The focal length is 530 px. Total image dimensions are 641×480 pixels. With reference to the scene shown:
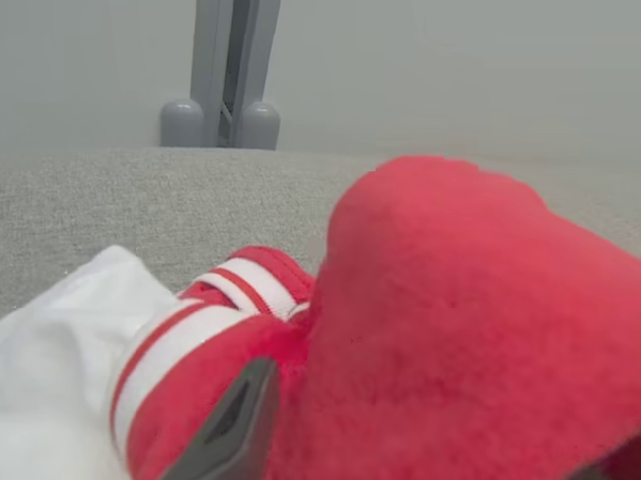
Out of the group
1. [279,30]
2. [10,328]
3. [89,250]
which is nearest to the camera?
[10,328]

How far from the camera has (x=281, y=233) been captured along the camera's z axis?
23.0cm

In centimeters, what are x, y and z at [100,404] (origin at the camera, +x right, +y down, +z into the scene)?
(-5.5, 4.1, 13.5)

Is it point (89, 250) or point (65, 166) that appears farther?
point (65, 166)

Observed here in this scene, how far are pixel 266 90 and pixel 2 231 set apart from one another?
0.418 meters

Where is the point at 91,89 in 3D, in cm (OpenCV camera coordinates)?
(-21.4, -14.1, 52.7)

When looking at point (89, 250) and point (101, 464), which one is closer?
point (101, 464)

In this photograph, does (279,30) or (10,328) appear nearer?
(10,328)

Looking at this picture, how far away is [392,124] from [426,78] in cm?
7.2

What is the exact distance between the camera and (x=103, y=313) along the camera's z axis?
15.4 centimetres

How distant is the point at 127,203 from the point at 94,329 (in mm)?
91

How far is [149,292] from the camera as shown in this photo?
16.3 cm

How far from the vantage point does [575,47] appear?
0.684m

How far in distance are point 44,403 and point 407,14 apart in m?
0.543

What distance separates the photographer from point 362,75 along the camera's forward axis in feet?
2.022

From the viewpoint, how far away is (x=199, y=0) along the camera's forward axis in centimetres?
49.9

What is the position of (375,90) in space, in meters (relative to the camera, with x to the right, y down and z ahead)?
(0.064, -0.177, 0.636)

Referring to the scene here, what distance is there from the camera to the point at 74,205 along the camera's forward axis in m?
0.222

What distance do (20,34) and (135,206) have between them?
33.8 centimetres

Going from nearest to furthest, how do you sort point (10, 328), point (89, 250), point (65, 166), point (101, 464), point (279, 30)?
1. point (101, 464)
2. point (10, 328)
3. point (89, 250)
4. point (65, 166)
5. point (279, 30)

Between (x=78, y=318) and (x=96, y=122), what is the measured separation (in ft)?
1.489

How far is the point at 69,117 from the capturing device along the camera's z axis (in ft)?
1.776

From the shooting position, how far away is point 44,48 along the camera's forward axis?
19.20 inches
